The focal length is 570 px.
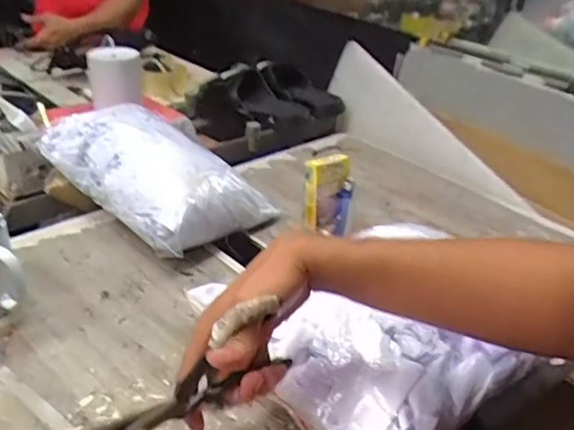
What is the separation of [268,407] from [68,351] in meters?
0.22

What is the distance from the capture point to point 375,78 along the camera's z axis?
107.9 cm

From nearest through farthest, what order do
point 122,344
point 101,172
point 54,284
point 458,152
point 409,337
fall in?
point 409,337
point 122,344
point 54,284
point 101,172
point 458,152

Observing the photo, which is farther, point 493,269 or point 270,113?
point 270,113

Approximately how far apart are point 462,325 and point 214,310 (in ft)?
0.63

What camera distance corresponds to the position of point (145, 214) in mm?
686

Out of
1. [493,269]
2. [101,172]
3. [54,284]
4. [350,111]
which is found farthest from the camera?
[350,111]

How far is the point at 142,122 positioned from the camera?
778 millimetres

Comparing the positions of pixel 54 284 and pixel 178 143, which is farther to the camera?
pixel 178 143

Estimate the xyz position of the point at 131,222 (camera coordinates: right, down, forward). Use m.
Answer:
(-0.193, 0.010, 0.712)

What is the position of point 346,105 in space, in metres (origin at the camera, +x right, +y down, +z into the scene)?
(0.123, -0.227, 1.186)

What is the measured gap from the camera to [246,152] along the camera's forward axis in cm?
104.5

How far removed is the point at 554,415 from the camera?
107.4 centimetres

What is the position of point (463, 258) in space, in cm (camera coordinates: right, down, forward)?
(13.3, 3.3, 42.9)

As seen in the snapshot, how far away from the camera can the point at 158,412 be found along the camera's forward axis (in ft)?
1.30

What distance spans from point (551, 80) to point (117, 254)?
91.1 centimetres

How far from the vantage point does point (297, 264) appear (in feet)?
1.39

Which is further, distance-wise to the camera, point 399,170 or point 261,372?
point 399,170

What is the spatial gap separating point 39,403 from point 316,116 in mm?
779

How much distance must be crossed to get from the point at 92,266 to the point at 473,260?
46.7 centimetres

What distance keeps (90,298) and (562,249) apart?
1.615ft

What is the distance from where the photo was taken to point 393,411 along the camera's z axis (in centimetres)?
46.5

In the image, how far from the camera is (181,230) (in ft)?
2.22
